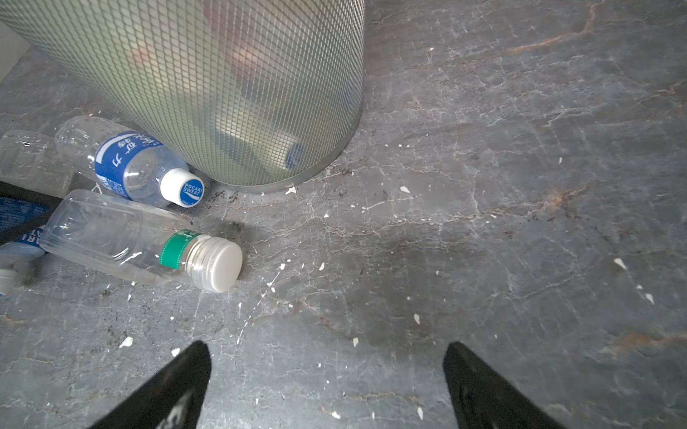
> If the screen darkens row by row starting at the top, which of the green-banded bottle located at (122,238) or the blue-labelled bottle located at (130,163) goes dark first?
the blue-labelled bottle
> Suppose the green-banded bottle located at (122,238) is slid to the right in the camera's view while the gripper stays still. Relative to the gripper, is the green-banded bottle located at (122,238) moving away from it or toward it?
toward it
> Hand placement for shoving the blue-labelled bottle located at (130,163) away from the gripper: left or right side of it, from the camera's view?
right
